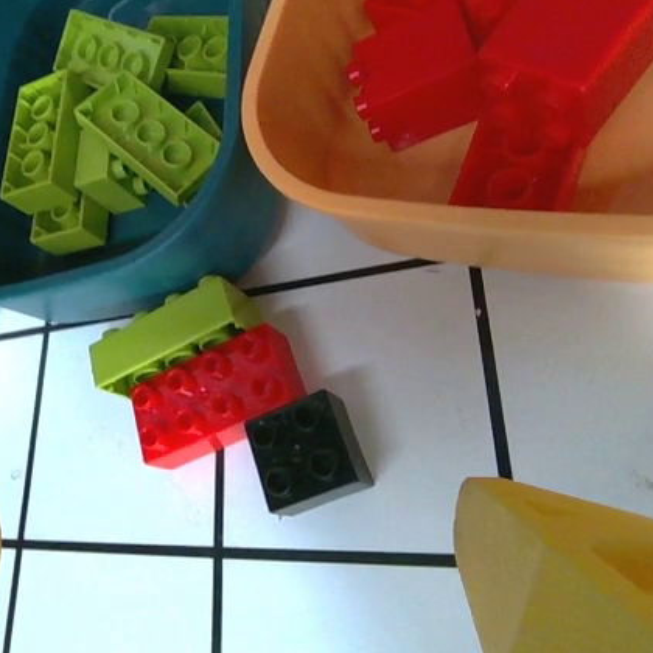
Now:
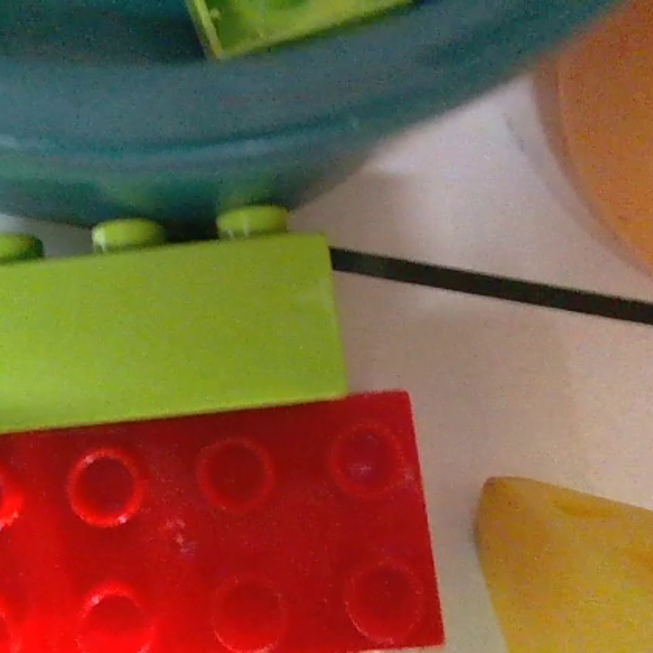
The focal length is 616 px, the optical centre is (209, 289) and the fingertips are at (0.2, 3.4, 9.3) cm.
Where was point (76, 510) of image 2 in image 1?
[169, 390]
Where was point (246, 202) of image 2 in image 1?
[205, 274]
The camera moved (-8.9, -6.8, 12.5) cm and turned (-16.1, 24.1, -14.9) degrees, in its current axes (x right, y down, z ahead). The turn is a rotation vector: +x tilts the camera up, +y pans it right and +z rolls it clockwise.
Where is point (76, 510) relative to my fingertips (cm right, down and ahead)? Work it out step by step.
In image 1: (169, 390)
Lens distortion: small
Without the rotation = (169, 390) rotated by (16.1, -24.1, 14.9) degrees = (-119, 164)
Disparity in y = 164 − 510 = -346 px
Pixels from centre = 164 − 289 = -125 px
Depth = (focal length × move down − pixels from centre × move ahead) ÷ disparity = (616 × (-6.8) − (-125) × 12.5) ÷ (-346) = (-4188.8 − (-1562.5)) ÷ (-346) = -2626.3 ÷ (-346) = 7.6 cm
Right of the camera = (x − centre x) × depth ÷ focal length = (76 − 209) × 7.6 ÷ 616 = -1.6 cm
Down from the camera = (y − centre y) × depth ÷ focal length = (510 − 289) × 7.6 ÷ 616 = 2.7 cm
Offset = (right, down, depth) − fingertips = (-1.6, 2.7, 7.6) − (0.2, 3.4, 9.3) = (-1.8, -0.7, -1.7) cm
Between the fingers? maybe
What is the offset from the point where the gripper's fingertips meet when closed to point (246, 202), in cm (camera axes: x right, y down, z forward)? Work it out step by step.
In image 1: (205, 274)
Lens distortion: small
Without the rotation = (205, 274) rotated by (16.1, -24.1, 14.9) degrees = (-47, 45)
Disparity in x = -47 − 246 = -293 px
Pixels from centre = -47 − 209 = -256 px
Depth = (focal length × move right − pixels from centre × move ahead) ÷ disparity = (616 × (-8.9) − (-256) × 12.5) ÷ (-293) = (-5482.4 − (-3200)) ÷ (-293) = -2282.4 ÷ (-293) = 7.8 cm
Right of the camera = (x − centre x) × depth ÷ focal length = (246 − 209) × 7.8 ÷ 616 = 0.5 cm
Down from the camera = (y − centre y) × depth ÷ focal length = (202 − 289) × 7.8 ÷ 616 = -1.1 cm
Offset = (right, down, depth) − fingertips = (0.5, -1.1, 7.8) − (0.2, 3.4, 9.3) = (0.3, -4.5, -1.5) cm
Between the fingers? no
